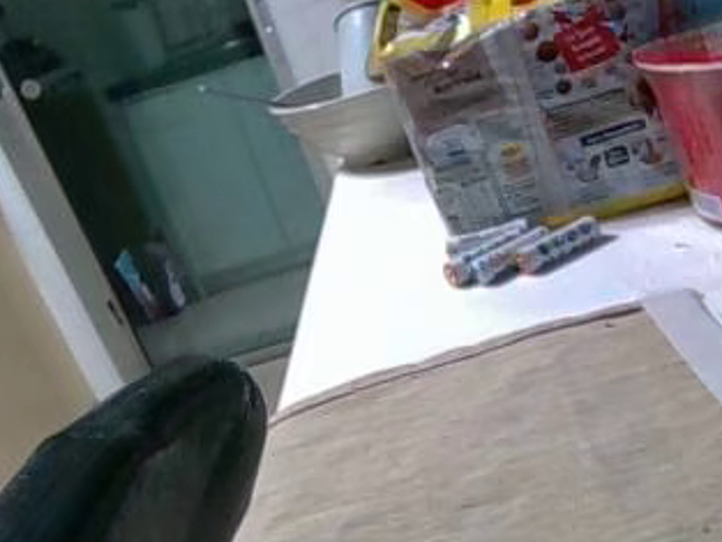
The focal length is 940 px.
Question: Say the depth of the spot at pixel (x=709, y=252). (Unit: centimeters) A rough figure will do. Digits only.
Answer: 41

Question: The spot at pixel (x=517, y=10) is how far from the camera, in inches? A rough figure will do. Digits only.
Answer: 18

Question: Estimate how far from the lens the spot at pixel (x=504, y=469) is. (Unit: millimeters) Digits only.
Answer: 305

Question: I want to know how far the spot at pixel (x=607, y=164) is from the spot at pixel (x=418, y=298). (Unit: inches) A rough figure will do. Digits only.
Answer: 5

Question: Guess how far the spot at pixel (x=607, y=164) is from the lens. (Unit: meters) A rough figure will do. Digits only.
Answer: 0.48

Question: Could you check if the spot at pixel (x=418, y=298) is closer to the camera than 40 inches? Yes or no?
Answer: Yes

